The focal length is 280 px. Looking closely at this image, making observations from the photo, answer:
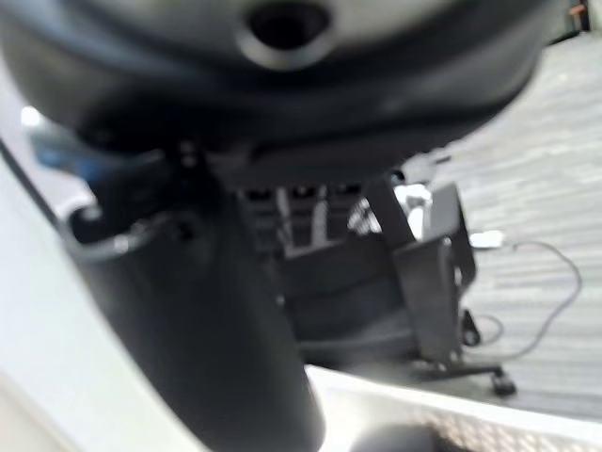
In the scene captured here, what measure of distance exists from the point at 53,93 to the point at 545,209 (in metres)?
1.638

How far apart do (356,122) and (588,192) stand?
66.09 inches

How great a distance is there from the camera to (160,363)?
3.01 inches

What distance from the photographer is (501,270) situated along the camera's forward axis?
1.083 m

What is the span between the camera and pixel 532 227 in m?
1.196

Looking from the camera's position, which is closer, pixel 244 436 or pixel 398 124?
pixel 398 124

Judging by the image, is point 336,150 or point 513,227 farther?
point 513,227

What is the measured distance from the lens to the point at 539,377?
28.71 inches

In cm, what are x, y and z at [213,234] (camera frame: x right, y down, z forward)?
(-2.3, 0.0, 7.4)

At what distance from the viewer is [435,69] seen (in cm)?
5.2

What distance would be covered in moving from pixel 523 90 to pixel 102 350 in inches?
13.94

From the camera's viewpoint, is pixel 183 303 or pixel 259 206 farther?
pixel 259 206

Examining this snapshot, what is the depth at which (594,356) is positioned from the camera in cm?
70.4

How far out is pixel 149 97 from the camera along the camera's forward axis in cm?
5.2

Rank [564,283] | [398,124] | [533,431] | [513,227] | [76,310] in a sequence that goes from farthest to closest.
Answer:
1. [513,227]
2. [564,283]
3. [76,310]
4. [533,431]
5. [398,124]

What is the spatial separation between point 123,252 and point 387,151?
66mm

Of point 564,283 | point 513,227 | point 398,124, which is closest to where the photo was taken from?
point 398,124

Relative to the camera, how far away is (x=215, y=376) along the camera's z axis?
8.4 cm

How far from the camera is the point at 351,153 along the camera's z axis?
7.0 centimetres

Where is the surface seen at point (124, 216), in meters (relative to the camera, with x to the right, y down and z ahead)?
(-0.042, -0.005, 0.069)

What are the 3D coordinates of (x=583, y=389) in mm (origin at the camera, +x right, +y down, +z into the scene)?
(668, 363, 660)

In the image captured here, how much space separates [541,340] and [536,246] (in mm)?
453
